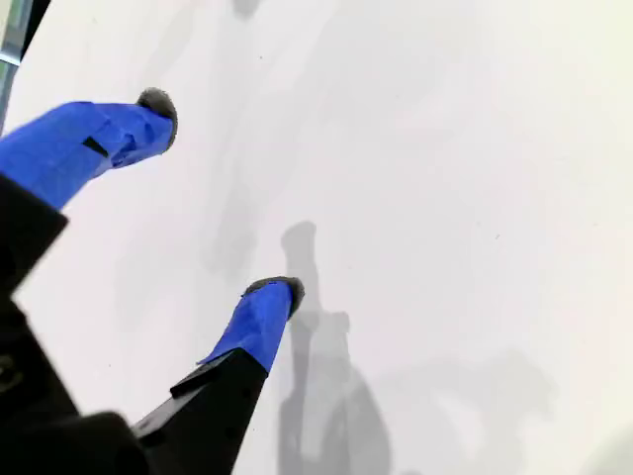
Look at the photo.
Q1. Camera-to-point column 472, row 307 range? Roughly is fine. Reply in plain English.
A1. Point column 472, row 307 appears at a camera distance of 12cm.

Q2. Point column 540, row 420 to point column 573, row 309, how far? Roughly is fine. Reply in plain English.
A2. Taking depth into account, point column 540, row 420 and point column 573, row 309 are 3cm apart.

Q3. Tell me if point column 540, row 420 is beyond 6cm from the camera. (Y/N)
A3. Y

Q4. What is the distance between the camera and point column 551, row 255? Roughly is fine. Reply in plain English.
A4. In camera coordinates, point column 551, row 255 has a depth of 11cm.

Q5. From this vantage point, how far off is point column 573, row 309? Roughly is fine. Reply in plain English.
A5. The distance from the camera to point column 573, row 309 is 11cm.

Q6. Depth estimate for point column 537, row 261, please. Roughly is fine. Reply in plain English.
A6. The depth of point column 537, row 261 is 11cm.

